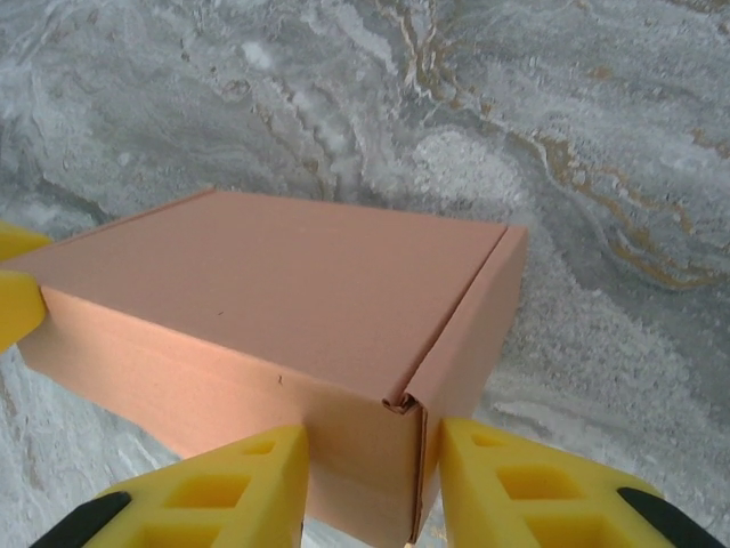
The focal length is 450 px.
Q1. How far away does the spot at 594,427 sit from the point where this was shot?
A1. 155 millimeters

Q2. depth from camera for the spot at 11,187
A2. 346 millimeters

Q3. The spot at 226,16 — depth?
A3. 302 millimeters

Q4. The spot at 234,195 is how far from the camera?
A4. 201 millimeters

